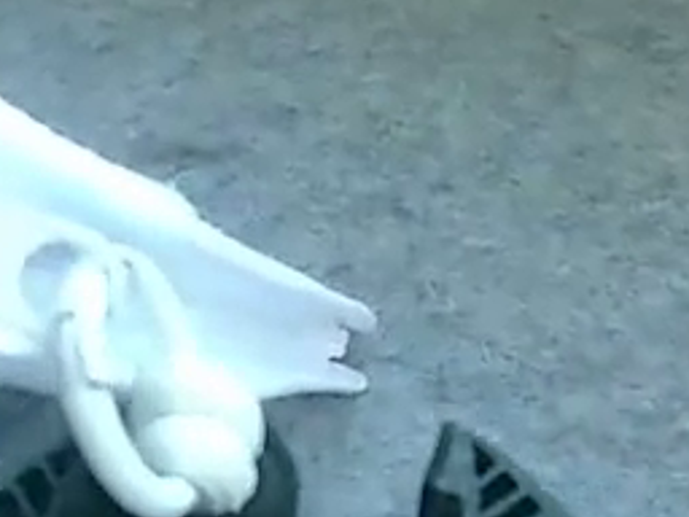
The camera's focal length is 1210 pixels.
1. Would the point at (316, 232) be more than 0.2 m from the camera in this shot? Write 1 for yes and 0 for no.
1
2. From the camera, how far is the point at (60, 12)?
0.432 m
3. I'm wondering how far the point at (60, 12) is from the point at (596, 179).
0.202 m
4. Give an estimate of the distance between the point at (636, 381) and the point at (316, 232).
0.092 m
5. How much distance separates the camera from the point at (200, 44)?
0.412 m
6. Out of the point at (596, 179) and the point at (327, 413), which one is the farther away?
The point at (596, 179)
